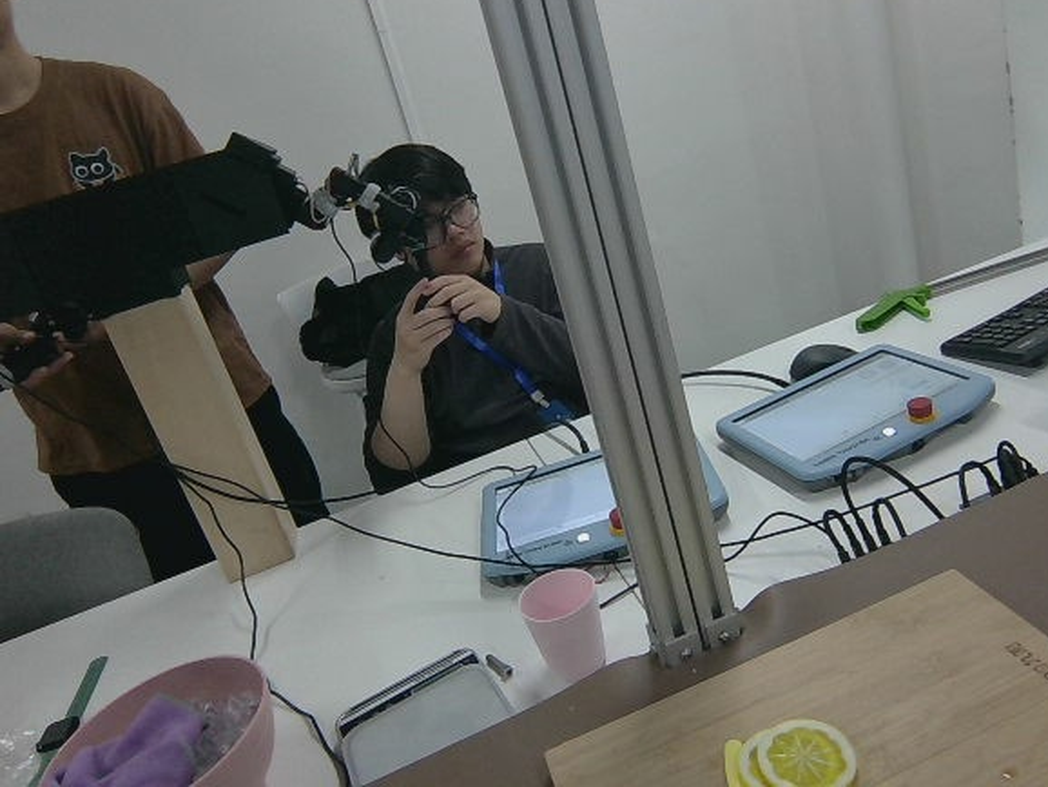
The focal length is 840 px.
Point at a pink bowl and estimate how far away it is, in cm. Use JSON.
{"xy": [214, 679], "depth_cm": 81.5}
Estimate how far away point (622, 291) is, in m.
0.540
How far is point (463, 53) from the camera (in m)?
2.306
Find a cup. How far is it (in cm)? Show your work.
Pixel: (557, 604)
Edges: (536, 639), (597, 608)
Apparent size = √((597 − 536)² + (639 − 608)²) = 68 px
True size ≈ 6.3 cm
Distance = focal length × true size ÷ apparent size = 840 × 6.3 ÷ 68 = 77.8 cm
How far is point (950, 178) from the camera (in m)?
2.323
